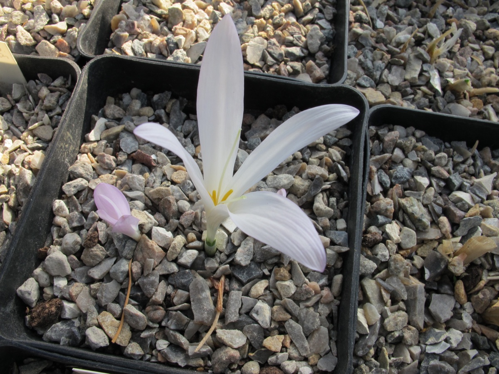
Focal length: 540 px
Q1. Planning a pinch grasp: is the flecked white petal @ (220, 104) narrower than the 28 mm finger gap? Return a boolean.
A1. True

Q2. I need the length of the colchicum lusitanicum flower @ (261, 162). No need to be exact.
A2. 84 mm.

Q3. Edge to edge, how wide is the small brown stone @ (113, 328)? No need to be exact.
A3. 8 mm.

